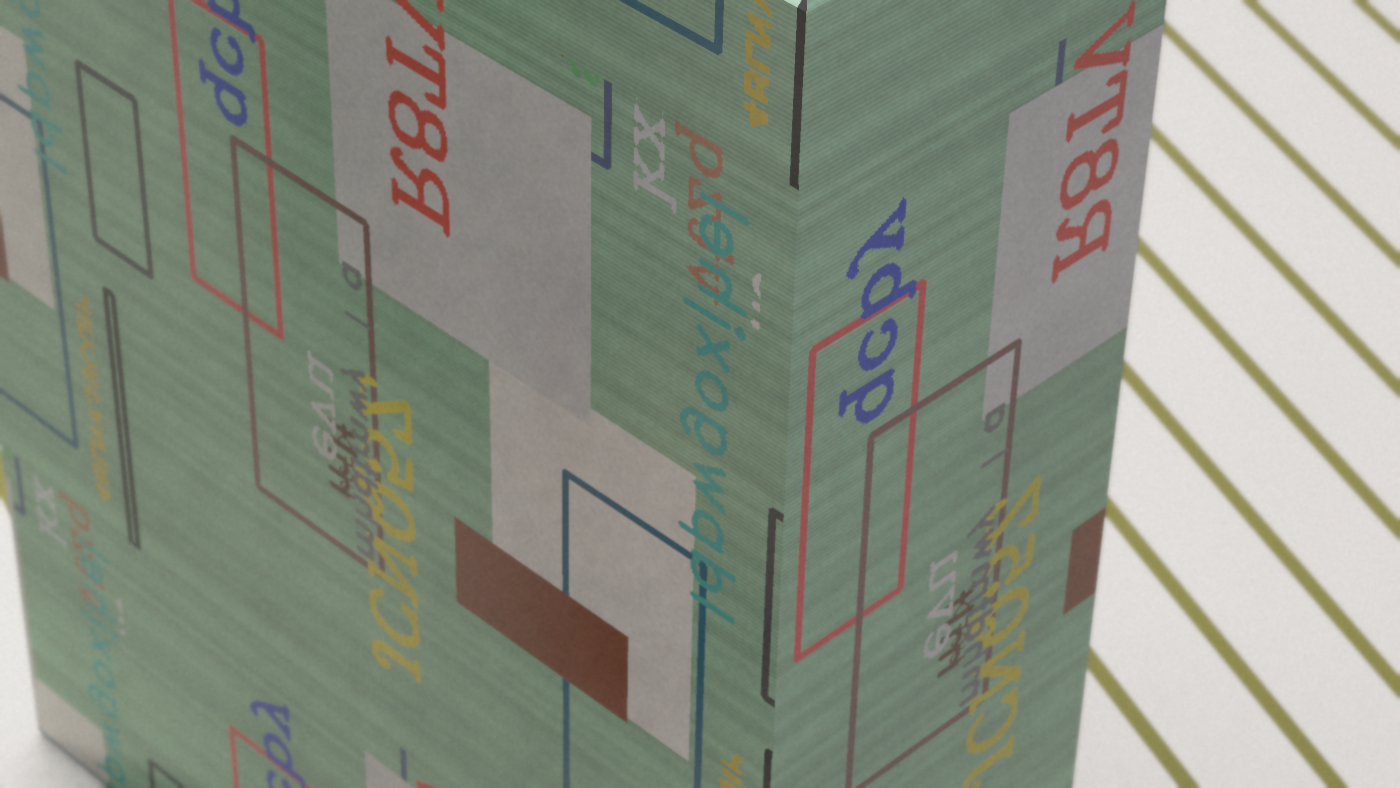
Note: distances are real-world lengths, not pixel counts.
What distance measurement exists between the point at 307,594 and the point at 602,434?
8.2cm

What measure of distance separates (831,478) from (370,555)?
8.7 centimetres

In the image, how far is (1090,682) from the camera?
1.846 feet

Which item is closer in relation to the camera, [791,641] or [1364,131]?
[791,641]

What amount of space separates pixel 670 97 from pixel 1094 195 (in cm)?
5.9

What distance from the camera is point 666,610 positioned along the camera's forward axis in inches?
15.92

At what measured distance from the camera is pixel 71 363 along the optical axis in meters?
0.485

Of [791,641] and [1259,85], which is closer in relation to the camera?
[791,641]

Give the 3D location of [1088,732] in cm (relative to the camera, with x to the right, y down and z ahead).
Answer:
(6.1, 5.3, 55.4)

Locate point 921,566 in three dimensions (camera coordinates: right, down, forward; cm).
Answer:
(2.6, 2.0, 40.6)

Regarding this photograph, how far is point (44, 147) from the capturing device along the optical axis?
1.521ft

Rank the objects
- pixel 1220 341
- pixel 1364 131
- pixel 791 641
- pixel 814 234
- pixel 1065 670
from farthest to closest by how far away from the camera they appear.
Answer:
pixel 1364 131 > pixel 1220 341 > pixel 1065 670 > pixel 791 641 > pixel 814 234

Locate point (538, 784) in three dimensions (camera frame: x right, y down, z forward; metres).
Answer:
(-0.020, 0.049, 0.443)

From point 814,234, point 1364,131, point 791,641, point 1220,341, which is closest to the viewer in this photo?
point 814,234

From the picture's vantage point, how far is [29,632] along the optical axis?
1.753 ft

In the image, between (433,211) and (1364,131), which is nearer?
(433,211)

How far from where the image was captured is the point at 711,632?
1.311 ft

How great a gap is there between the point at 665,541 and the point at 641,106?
2.23 inches

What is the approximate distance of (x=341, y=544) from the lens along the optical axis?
453mm

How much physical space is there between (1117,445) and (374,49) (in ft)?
0.801

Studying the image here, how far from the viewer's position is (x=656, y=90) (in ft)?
1.191

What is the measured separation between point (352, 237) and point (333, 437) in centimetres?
3.4

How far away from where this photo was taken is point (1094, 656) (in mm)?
568
